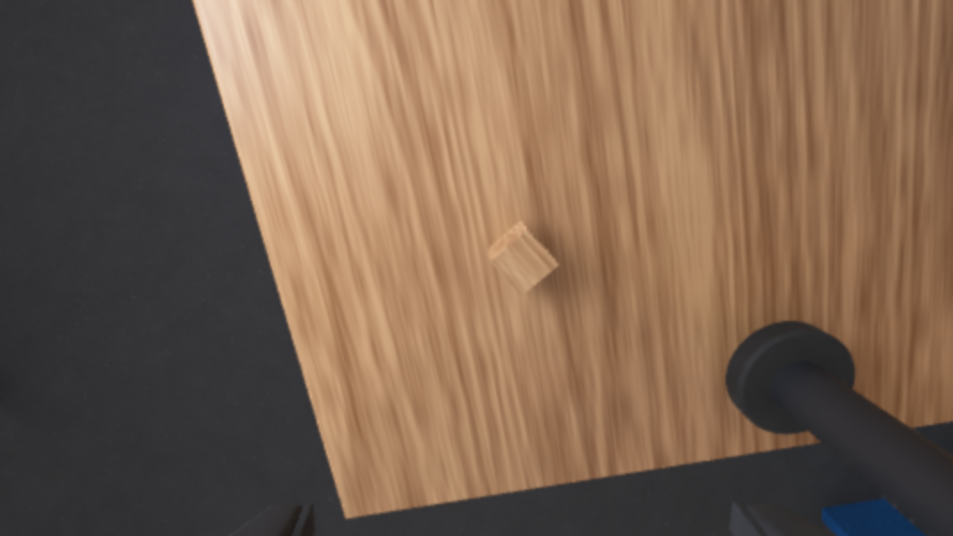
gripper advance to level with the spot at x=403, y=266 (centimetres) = 29.8
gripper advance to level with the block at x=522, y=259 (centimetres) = 26.4
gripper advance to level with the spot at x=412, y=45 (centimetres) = 29.3
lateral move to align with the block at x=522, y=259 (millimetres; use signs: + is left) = -37
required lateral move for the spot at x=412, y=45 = left
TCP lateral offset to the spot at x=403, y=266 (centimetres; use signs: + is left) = +4.8
